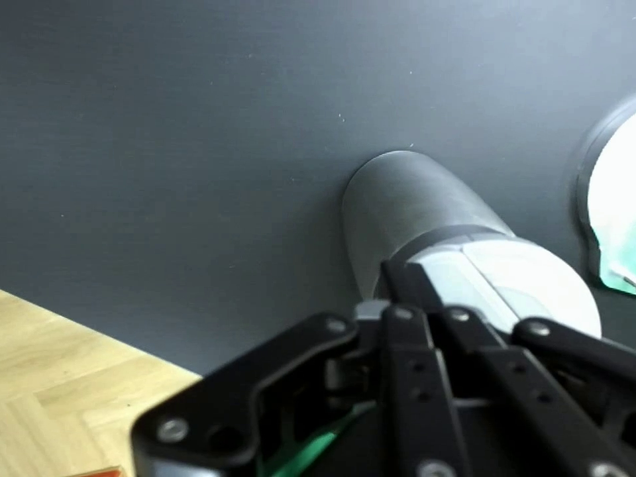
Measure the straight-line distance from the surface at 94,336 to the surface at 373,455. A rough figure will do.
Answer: Estimated: 139 centimetres.
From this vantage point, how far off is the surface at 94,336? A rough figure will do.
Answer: Around 131 centimetres.
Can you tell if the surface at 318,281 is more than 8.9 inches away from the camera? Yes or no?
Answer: yes
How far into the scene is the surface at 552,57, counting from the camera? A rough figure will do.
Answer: Approximately 37 centimetres.
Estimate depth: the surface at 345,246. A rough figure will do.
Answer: Estimated at 42 centimetres.
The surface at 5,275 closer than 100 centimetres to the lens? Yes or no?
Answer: yes
